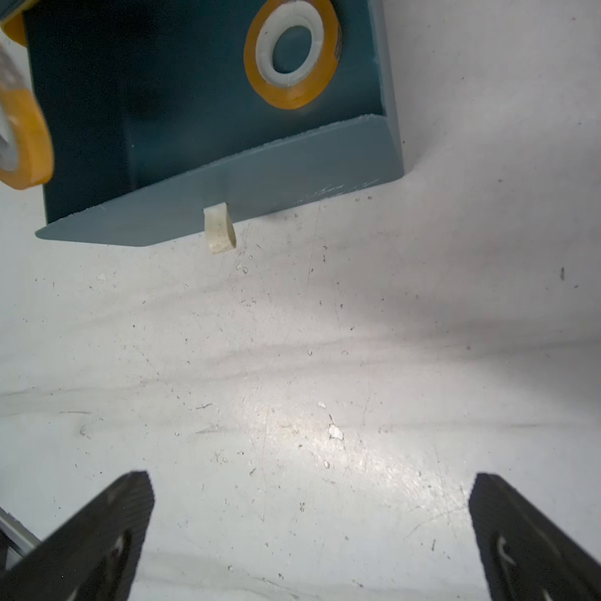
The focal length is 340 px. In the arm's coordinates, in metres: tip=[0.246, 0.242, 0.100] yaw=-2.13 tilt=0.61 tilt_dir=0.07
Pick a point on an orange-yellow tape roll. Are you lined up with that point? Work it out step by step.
Orange-yellow tape roll: pixel (288, 90)
Where the gripper would land, going straight down: (378, 409)
Offset right in the picture ≈ -0.046 m
Offset up in the picture ≈ 0.156 m
Picture right, in the arm's axes = (cos(yaw), sin(yaw)) = (cos(-2.13), sin(-2.13)) = (-0.531, -0.848)
Picture up, in the arm's axes = (-sin(yaw), cos(yaw)) = (0.848, -0.531)
Move = offset right · picture right + offset up · picture up = -0.046 · (-0.531, -0.848) + 0.156 · (0.848, -0.531) = (0.157, -0.044) m
New position = tip + move = (0.246, 0.242) + (0.157, -0.044) = (0.403, 0.198) m
Length of the move = √(0.157² + (-0.044)²) = 0.163 m
Lined up (within 0.02 m)? 0.163 ≥ 0.02, so no
